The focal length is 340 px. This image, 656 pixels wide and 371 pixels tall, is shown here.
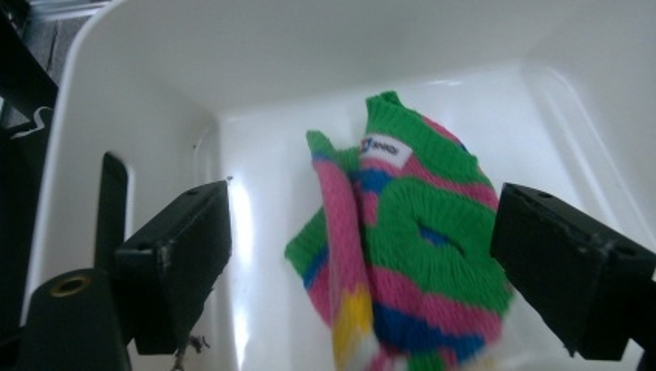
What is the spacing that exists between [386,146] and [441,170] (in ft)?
0.099

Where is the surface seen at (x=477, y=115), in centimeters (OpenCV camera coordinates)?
(9.6, -4.5, 21.4)

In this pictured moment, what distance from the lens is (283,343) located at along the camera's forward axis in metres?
0.180

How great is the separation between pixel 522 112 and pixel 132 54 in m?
0.222

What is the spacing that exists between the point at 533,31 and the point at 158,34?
212 mm

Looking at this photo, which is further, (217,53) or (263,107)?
(263,107)

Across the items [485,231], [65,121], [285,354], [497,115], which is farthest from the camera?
[497,115]

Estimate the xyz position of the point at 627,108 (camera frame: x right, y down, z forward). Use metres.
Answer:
(0.164, -0.042, 0.182)

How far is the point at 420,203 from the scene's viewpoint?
0.516 feet

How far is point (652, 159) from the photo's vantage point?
0.570 feet

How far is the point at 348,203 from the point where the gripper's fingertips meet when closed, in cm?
3.2

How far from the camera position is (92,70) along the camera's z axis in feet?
0.472

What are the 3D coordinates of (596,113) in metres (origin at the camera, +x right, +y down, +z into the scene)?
(0.157, -0.042, 0.194)

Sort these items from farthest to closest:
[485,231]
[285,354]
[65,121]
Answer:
[285,354] > [485,231] > [65,121]

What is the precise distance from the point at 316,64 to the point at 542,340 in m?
0.191

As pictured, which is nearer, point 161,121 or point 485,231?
point 485,231

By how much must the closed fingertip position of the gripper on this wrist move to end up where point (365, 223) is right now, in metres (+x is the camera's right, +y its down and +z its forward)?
(0.008, 0.010, 0.033)

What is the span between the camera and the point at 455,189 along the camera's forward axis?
163 millimetres

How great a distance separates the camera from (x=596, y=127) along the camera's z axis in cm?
19.4

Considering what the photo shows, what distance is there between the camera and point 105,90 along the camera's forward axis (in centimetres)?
15.0

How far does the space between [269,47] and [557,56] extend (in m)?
0.178

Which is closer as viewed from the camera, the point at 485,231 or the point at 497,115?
the point at 485,231

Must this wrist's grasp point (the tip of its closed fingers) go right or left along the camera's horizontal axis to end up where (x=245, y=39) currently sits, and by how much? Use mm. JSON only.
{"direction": "left", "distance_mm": 53}

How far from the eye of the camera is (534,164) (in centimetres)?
19.6

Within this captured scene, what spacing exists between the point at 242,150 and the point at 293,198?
47 millimetres

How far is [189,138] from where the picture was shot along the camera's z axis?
0.209 m

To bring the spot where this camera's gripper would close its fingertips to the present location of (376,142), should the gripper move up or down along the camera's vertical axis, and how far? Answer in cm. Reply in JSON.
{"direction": "up", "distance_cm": 2.8}
